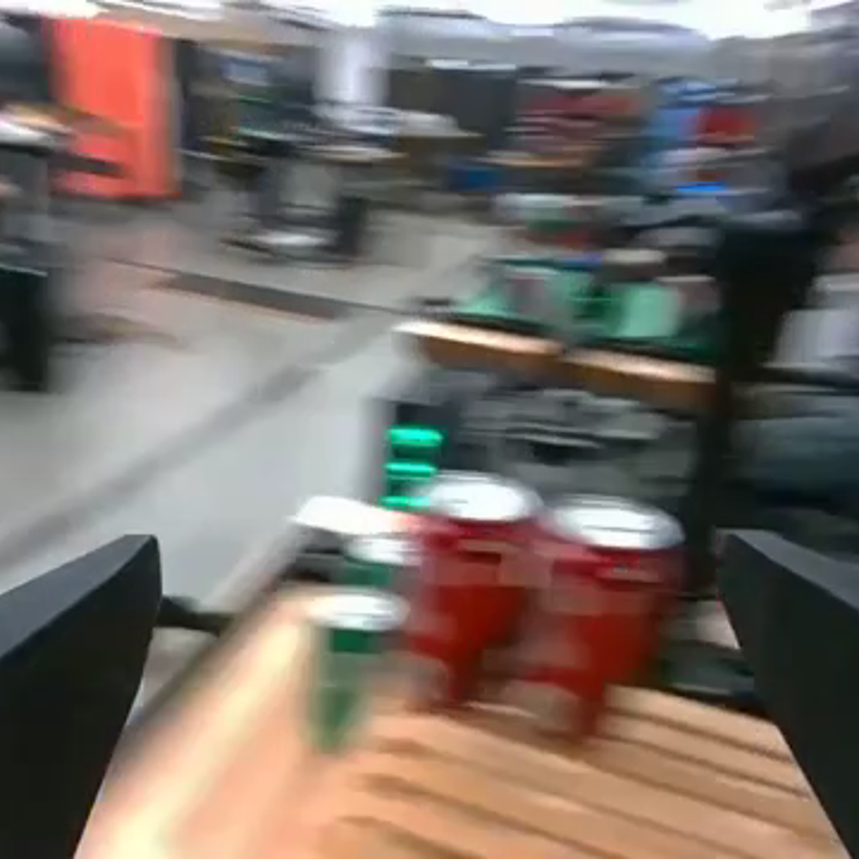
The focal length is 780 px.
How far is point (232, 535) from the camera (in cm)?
250.6
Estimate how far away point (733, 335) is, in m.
0.577
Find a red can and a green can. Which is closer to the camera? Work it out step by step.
Red can: at (614, 540), depth ~ 37.5 cm
Green can: at (359, 616), depth ~ 57.5 cm
Depths: 37.5 < 57.5
Answer: red can
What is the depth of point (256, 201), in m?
5.843
